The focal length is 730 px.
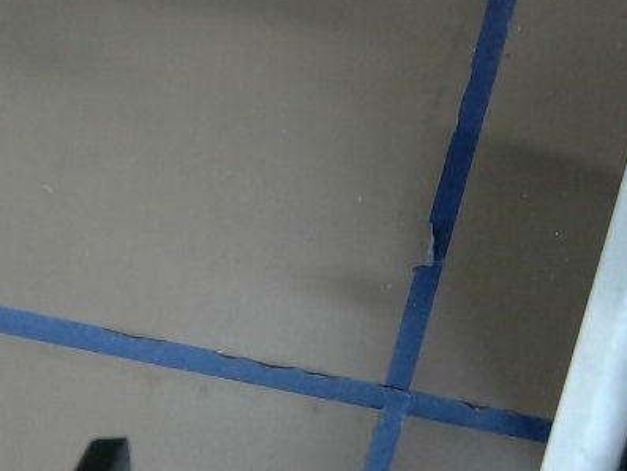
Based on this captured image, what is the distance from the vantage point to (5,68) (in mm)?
249

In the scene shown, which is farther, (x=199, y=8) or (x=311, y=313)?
(x=311, y=313)

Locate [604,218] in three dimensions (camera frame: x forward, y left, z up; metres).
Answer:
(0.280, -0.110, 0.006)

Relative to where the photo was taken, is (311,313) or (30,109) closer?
(30,109)

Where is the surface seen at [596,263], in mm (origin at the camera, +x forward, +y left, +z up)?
(284, -108, -10)

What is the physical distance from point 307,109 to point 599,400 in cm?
14.8

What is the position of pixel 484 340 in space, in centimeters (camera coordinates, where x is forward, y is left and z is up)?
(28.8, -6.6, -4.0)

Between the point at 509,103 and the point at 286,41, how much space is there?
0.085 meters

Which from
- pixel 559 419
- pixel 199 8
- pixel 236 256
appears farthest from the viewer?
pixel 236 256

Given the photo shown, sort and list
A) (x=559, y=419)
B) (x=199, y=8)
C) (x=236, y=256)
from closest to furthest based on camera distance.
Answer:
(x=559, y=419) < (x=199, y=8) < (x=236, y=256)

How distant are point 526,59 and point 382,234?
0.272 ft

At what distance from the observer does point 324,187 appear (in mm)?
269

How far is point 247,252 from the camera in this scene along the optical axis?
272 millimetres

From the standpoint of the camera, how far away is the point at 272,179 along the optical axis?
0.874 ft

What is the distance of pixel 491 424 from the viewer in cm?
29.7

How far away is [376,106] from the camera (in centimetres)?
26.3

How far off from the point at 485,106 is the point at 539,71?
0.076ft

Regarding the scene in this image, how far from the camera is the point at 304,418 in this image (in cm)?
29.0

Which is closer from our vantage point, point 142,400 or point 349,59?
point 349,59

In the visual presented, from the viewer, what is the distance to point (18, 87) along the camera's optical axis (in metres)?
0.251

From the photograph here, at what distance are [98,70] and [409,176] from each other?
0.118 meters

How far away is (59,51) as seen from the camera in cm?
24.9

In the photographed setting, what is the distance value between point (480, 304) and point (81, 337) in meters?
0.152
